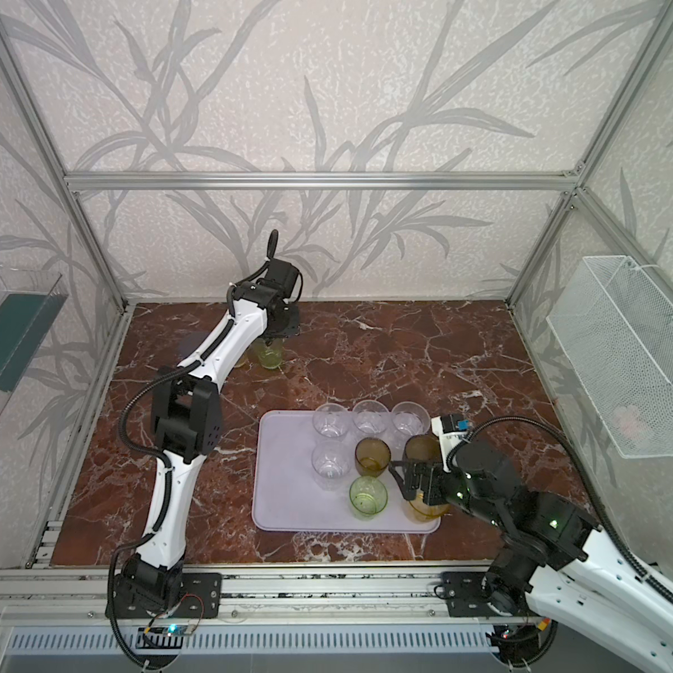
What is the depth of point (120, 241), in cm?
112.0
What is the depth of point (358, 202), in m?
1.04
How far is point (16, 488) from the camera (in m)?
0.84
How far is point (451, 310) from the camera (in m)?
1.22
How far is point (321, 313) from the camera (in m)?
1.22
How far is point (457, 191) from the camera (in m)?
1.02
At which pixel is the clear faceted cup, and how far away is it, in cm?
(412, 418), 94.0 cm
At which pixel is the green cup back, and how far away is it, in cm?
(368, 494), 86.5 cm
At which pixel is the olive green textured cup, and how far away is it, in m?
(371, 457), 0.906 m
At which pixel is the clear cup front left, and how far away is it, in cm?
(330, 419), 92.7 cm
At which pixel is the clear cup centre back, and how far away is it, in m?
(370, 417), 0.940 m
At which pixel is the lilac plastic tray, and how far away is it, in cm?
(304, 473), 90.0 cm
